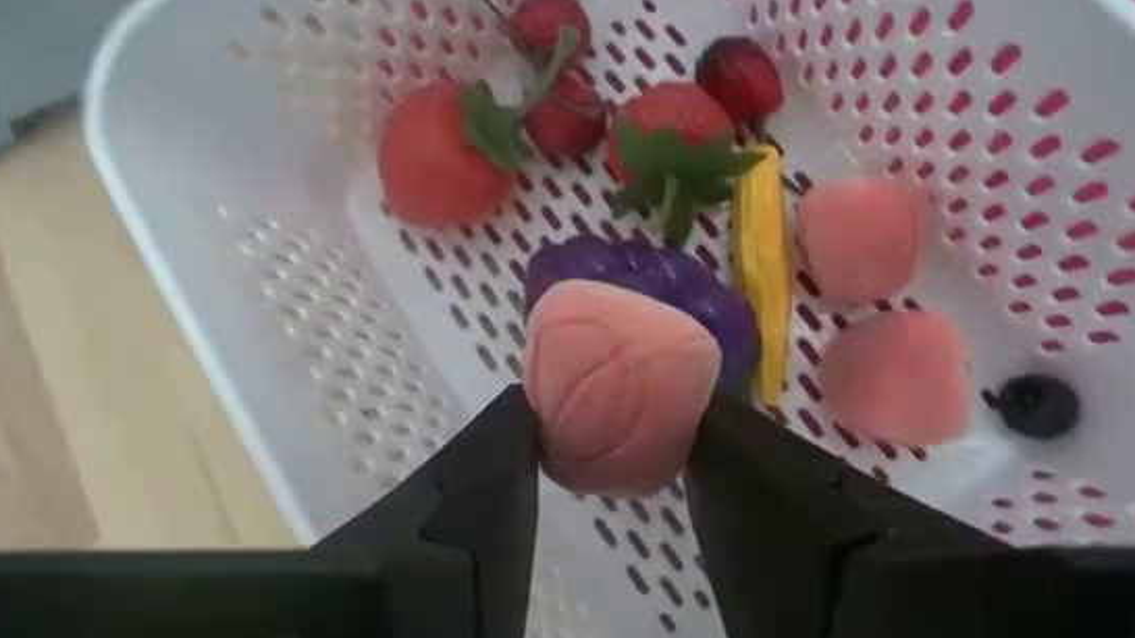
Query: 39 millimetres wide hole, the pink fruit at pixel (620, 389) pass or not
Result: yes
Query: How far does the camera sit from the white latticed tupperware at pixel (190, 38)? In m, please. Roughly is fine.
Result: 0.14 metres
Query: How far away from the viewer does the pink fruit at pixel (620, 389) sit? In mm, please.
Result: 91 millimetres
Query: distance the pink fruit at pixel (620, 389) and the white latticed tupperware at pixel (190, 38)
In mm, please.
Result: 117 millimetres
